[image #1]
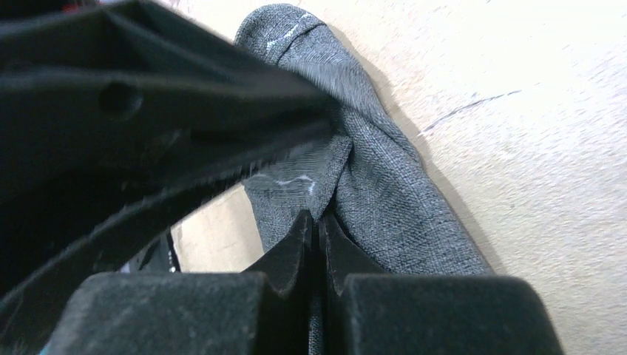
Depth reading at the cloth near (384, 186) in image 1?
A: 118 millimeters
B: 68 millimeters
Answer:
A
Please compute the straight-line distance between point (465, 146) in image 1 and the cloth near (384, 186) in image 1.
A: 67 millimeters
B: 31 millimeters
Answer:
B
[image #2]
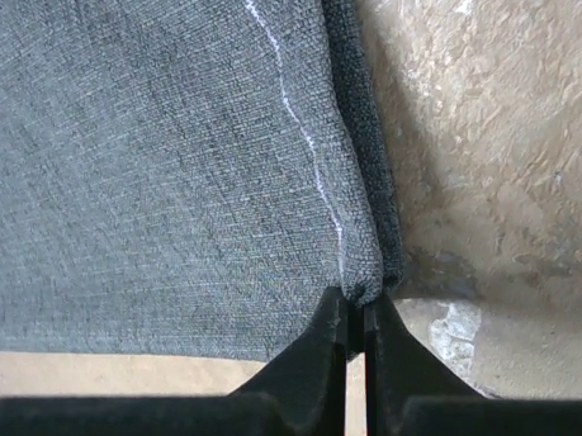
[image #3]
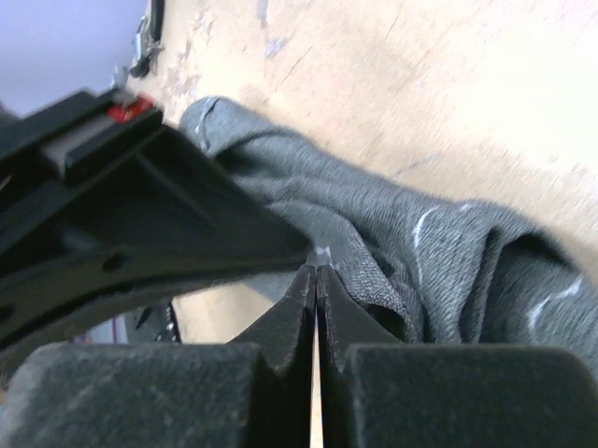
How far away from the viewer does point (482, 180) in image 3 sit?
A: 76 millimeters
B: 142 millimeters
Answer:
B
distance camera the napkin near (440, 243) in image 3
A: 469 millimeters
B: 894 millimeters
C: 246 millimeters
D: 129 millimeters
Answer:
D
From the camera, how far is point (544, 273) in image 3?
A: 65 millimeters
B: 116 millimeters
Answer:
B
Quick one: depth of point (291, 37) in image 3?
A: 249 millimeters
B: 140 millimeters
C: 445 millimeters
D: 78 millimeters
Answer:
A
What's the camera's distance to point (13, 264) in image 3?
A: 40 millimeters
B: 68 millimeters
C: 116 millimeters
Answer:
C
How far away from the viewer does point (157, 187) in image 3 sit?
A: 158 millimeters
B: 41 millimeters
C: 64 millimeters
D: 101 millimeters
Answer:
A
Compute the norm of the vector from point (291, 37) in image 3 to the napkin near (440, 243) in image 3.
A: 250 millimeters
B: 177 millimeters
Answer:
B
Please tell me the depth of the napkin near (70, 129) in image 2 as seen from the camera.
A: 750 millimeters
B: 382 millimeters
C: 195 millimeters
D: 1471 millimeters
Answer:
C
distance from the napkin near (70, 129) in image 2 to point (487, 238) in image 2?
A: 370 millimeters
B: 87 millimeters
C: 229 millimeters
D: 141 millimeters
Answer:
D
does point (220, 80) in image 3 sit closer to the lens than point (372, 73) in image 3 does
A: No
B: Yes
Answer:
A
